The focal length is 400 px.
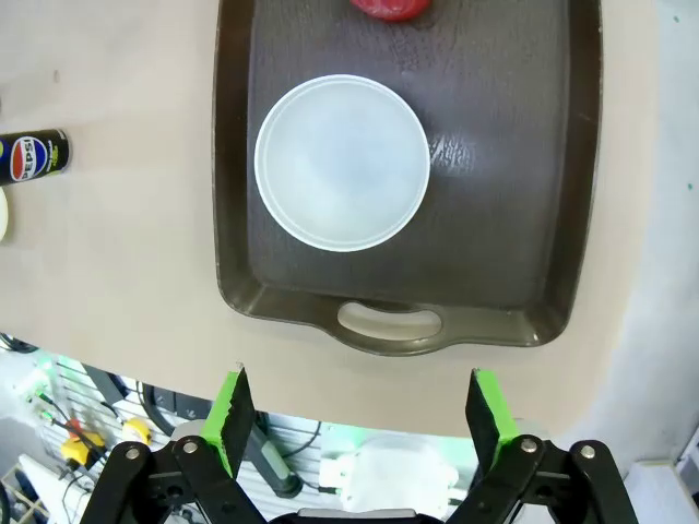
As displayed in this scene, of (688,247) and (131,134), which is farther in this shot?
(688,247)

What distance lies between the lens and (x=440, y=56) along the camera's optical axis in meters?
0.257

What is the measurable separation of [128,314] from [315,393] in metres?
0.220

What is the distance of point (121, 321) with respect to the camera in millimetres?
387

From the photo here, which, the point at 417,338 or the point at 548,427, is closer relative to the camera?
the point at 417,338

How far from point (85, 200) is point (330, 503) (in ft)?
1.842

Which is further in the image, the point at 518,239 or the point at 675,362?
the point at 675,362

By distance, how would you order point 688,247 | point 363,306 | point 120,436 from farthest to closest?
point 688,247, point 120,436, point 363,306

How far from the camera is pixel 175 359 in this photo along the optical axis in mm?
389

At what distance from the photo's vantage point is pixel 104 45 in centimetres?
29.2

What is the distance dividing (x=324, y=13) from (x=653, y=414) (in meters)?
1.750

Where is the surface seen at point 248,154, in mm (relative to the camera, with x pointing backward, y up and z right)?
(-304, 94, -83)

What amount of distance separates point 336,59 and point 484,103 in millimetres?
115

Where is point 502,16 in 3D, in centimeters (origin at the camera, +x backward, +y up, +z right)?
(-23.8, 19.0, 11.4)

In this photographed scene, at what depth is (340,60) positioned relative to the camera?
26.9 cm

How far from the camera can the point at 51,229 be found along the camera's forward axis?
36.9cm

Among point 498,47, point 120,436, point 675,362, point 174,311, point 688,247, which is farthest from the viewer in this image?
point 675,362

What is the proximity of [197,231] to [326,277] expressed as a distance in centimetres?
12.5

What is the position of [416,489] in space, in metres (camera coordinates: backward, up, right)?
(-0.464, -0.291, 0.088)

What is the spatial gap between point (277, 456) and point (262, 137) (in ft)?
1.619

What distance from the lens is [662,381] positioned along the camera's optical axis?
45.00 inches

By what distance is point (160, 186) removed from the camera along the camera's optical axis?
32.9cm

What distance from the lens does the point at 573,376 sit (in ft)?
1.055
